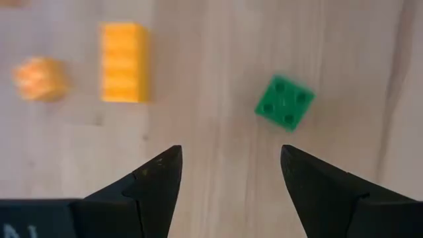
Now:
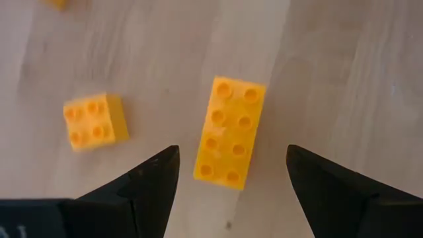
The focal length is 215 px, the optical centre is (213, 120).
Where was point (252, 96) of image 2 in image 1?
[142, 34]
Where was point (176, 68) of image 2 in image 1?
[98, 30]
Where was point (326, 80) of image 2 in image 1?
[203, 12]
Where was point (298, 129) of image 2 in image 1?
[190, 55]
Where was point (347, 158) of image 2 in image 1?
[229, 69]
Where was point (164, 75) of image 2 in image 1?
[91, 38]
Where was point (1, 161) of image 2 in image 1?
[0, 127]
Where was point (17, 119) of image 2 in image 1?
[3, 94]
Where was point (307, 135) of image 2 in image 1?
[196, 58]
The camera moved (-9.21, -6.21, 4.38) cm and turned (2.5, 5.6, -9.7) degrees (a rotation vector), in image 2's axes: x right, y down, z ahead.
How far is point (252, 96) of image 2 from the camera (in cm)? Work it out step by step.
Same point in image 1: (142, 34)
Lens distortion: small
With the camera's turn undone = (142, 34) rotated by (-2.5, -5.6, 9.7) degrees = (135, 29)
Shift in x = 135 - 252 = -117 px
Pixels from centre = 135 - 213 = -78 px
Depth = (focal length · move right - pixels from centre · move ahead) / shift = (215 · (-9.21) - (-78) · 4.38) / (-117) = (-1980.15 - (-341.64)) / (-117) = -1638.51 / (-117) = 14.0 cm
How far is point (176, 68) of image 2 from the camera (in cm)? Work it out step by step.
Same point in image 1: (98, 30)
Lens distortion: small
With the camera's turn undone = (98, 30) rotated by (-2.5, -5.6, 9.7) degrees = (89, 16)
Shift in x = 89 - 176 = -87 px
Pixels from centre = 89 - 213 = -124 px
Depth = (focal length · move right - pixels from centre · move ahead) / shift = (215 · (-9.21) - (-124) · 4.38) / (-87) = (-1980.15 - (-543.12)) / (-87) = -1437.03 / (-87) = 16.5 cm
